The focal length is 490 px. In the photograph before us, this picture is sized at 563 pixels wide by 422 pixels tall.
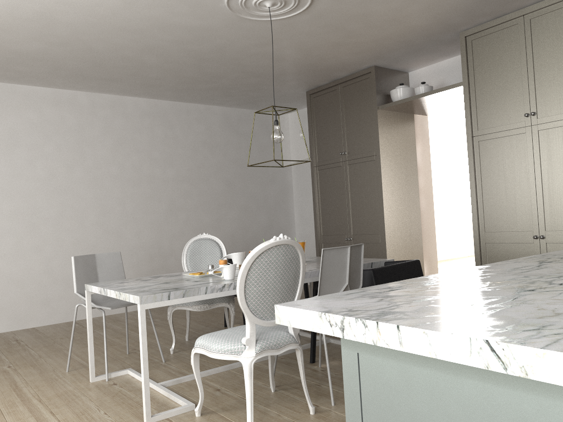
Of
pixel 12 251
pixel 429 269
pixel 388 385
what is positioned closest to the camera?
pixel 388 385

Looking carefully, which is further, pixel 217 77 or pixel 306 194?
pixel 306 194

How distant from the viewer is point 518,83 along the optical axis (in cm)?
374

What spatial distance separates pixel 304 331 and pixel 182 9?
254cm

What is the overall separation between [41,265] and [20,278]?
217mm

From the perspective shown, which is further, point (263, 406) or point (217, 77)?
point (217, 77)

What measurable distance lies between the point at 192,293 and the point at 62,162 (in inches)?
129

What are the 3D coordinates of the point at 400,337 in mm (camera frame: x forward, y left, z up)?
(711, -174, -184)

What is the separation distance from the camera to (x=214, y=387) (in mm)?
2661

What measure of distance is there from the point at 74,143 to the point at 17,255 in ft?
4.10

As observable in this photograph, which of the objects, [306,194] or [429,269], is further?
[306,194]

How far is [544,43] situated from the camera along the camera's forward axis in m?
3.58

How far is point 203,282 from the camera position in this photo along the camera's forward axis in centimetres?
263

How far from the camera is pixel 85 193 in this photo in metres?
5.09

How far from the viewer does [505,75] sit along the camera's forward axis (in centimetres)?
382

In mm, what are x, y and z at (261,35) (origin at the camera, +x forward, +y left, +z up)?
(3901, 161, 1401)

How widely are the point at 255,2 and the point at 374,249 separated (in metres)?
2.72

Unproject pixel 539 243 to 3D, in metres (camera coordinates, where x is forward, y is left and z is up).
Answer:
(3.66, -1.93, -0.24)

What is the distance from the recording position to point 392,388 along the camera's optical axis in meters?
0.84

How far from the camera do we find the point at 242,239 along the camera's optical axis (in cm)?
624

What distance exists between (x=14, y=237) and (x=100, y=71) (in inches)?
70.4

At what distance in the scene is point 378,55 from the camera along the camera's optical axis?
4.54 meters

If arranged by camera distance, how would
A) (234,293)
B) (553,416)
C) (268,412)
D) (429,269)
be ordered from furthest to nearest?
(429,269) → (234,293) → (268,412) → (553,416)
